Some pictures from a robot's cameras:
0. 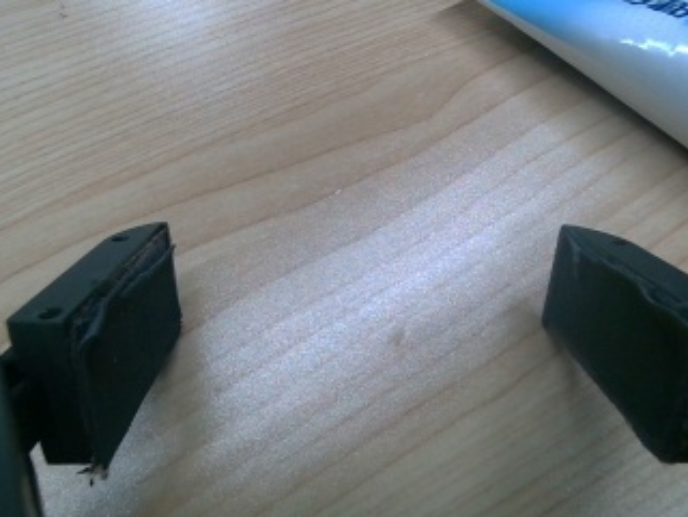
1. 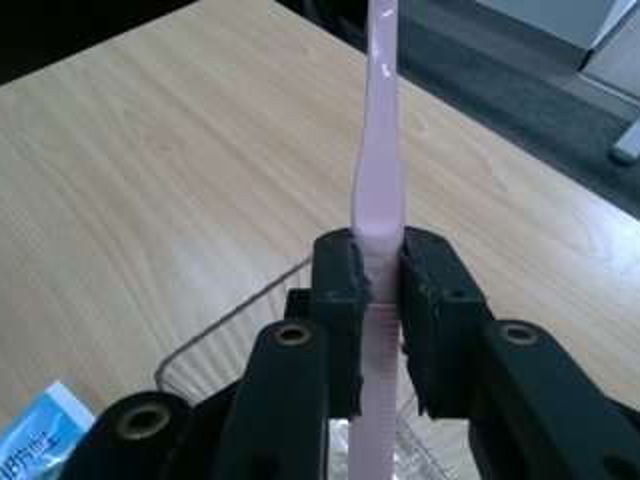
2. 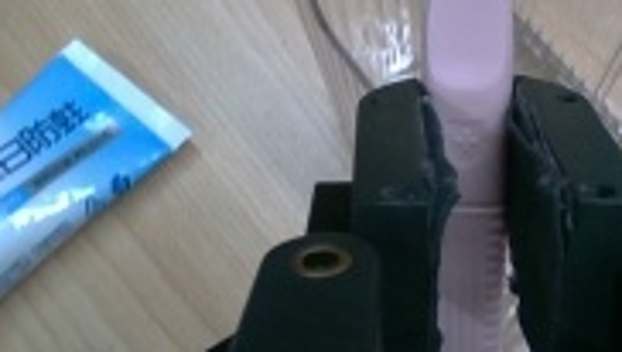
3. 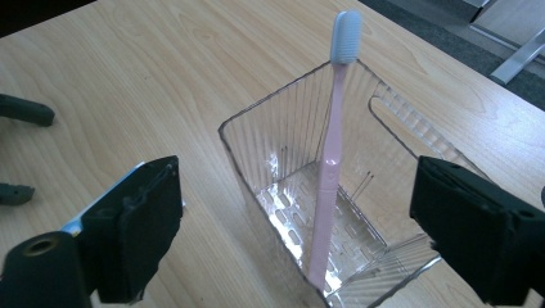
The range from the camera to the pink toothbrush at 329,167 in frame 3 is 6.7 inches.
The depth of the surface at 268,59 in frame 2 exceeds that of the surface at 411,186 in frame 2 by 7.7 inches.
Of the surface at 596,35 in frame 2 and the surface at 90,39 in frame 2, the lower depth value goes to the surface at 596,35 in frame 2.
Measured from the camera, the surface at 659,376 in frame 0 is 2.8 inches away.
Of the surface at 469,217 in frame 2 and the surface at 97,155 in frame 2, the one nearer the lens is the surface at 469,217 in frame 2.
